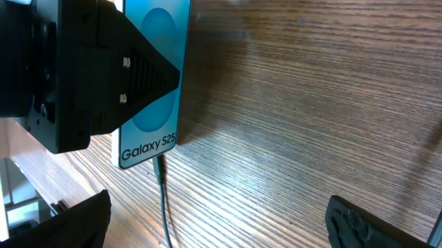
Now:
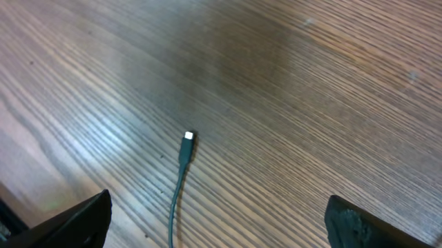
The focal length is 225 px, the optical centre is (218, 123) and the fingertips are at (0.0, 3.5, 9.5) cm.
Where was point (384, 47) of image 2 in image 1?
[263, 7]
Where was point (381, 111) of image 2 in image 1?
[285, 72]
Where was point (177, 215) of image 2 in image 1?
[170, 220]
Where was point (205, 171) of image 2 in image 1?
[175, 178]
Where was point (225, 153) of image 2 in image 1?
[182, 158]
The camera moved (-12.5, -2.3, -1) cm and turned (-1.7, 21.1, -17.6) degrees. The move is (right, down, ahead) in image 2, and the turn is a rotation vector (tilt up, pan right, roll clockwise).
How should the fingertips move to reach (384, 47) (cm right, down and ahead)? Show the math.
Same point in image 1: (263, 7)
Lens distortion: small
With the camera's turn undone = (263, 7) rotated by (1.7, -21.1, 17.6) degrees = (214, 9)
Shift in x = 214 − 384 = -170 px
Pixels from centre = 214 − 218 = -4 px
Depth = (focal length × move right − pixels from centre × move ahead) ÷ shift = (225 × (-12.5) − (-4) × (-1)) ÷ (-170) = (-2812.5 − 4) ÷ (-170) = -2816.5 ÷ (-170) = 16.6 cm
Right of the camera = (x − centre x) × depth ÷ focal length = (384 − 218) × 16.6 ÷ 225 = 12.2 cm
Down from the camera = (y − centre y) × depth ÷ focal length = (47 − 123) × 16.6 ÷ 225 = -5.6 cm
From the fingertips = (right, down, depth) − fingertips = (12.2, -5.6, 16.6) − (0.0, 3.5, 9.5) = (12.2, -9.1, 7.1) cm
Would the fingertips close on that exact spot? no
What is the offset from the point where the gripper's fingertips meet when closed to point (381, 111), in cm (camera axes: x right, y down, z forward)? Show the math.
Same point in image 1: (285, 72)
Lens distortion: small
With the camera's turn undone = (285, 72) rotated by (1.7, -21.1, 17.6) degrees = (214, 77)
Shift in x = 214 − 381 = -167 px
Pixels from centre = 214 − 218 = -4 px
Depth = (focal length × move right − pixels from centre × move ahead) ÷ shift = (225 × (-12.5) − (-4) × (-1)) ÷ (-167) = (-2812.5 − 4) ÷ (-167) = -2816.5 ÷ (-167) = 16.9 cm
Right of the camera = (x − centre x) × depth ÷ focal length = (381 − 218) × 16.9 ÷ 225 = 12.2 cm
Down from the camera = (y − centre y) × depth ÷ focal length = (111 − 123) × 16.9 ÷ 225 = -0.9 cm
From the fingertips = (right, down, depth) − fingertips = (12.2, -0.9, 16.9) − (0.0, 3.5, 9.5) = (12.2, -4.4, 7.4) cm
Would the fingertips close on that exact spot? no
